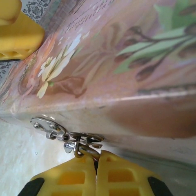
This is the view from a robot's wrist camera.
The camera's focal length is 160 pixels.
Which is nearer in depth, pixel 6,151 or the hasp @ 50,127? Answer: the hasp @ 50,127
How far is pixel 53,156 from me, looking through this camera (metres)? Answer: 0.186 m
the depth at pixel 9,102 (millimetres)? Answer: 104 mm
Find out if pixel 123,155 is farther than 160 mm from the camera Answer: no
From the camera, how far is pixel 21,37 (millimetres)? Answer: 123 mm
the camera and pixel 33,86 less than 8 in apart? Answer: yes
